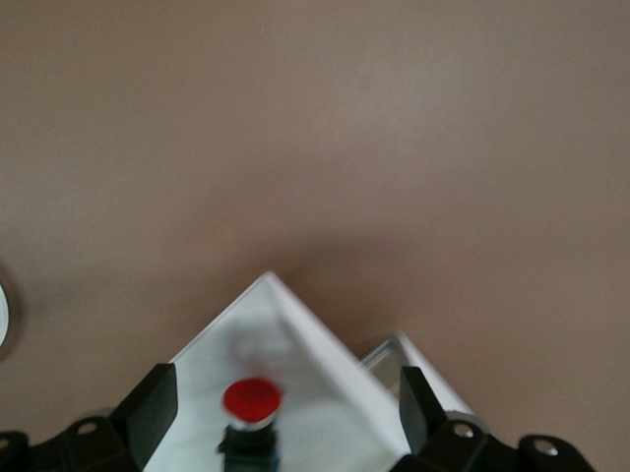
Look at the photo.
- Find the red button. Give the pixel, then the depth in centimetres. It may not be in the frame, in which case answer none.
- <251, 401>, 25.1 centimeters
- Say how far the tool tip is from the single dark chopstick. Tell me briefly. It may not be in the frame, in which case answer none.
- none
